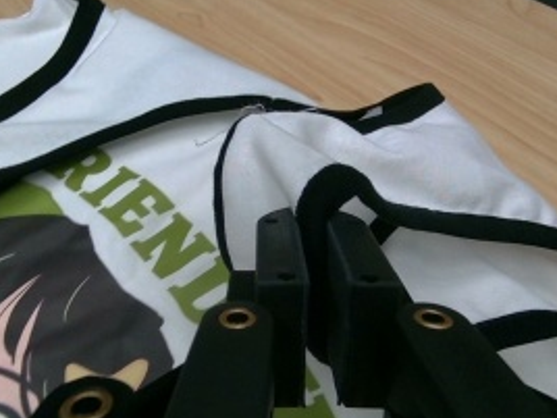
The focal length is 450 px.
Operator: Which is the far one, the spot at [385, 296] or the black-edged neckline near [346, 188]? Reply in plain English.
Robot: The black-edged neckline near [346, 188] is deeper.
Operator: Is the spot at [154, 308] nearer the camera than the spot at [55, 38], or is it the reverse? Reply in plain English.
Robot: The spot at [154, 308] is the nearer one.
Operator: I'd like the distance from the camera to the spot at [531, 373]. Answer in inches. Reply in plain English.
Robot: The camera is 5.3 in from the spot at [531, 373].
